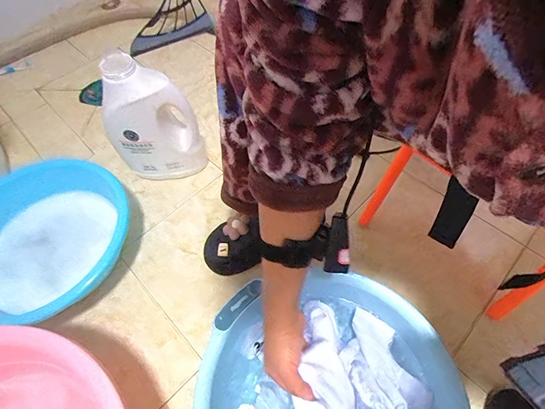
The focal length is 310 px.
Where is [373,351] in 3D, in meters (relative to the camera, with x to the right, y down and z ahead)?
(0.167, 0.242, 0.517)

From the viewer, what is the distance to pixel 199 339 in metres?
0.606

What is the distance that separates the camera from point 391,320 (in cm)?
50.7

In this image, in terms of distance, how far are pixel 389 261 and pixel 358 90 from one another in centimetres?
50.1

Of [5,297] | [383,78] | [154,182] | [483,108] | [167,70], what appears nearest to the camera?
[483,108]

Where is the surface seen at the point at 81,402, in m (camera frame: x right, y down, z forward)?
(-0.293, 0.304, 0.480)

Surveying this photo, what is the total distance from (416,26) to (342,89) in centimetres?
8.3

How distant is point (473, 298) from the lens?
619 millimetres

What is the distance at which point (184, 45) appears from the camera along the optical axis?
1136 mm

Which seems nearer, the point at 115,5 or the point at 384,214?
the point at 384,214

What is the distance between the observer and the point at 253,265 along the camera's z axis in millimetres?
658

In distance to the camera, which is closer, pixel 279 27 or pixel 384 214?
pixel 279 27

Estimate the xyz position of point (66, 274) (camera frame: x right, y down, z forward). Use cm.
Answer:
(-44.7, 15.1, 68.1)

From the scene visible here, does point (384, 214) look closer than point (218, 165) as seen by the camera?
Yes

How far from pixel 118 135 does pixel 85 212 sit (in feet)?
0.686

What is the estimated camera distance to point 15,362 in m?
0.483

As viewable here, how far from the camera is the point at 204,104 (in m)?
0.977

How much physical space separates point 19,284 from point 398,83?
0.792 metres

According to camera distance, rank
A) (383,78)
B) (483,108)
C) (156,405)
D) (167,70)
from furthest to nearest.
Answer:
(167,70), (156,405), (383,78), (483,108)

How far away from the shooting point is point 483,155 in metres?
0.178

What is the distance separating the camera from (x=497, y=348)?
0.572 m

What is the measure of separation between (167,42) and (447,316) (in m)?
1.214

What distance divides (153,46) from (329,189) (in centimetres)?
108.3
